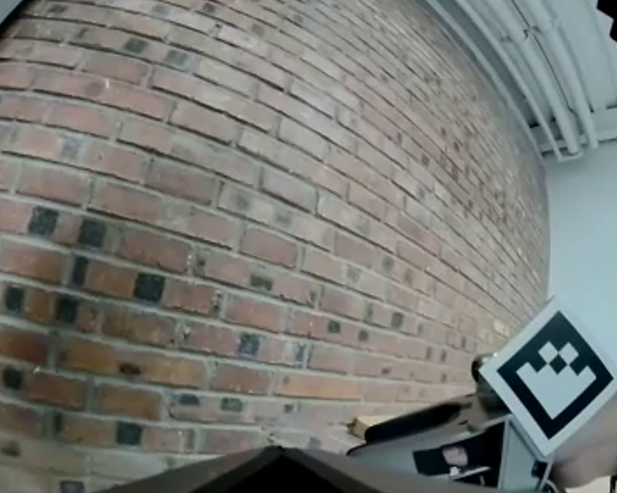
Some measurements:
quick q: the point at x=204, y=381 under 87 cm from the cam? yep
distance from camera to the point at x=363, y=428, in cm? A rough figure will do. 47 cm, roughly.
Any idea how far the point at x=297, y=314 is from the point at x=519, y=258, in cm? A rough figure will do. My estimate is 132 cm.
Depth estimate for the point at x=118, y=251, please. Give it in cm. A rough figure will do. Around 34 cm.
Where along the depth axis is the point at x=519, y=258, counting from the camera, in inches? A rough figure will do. The point at x=519, y=258 sits about 47 in away.
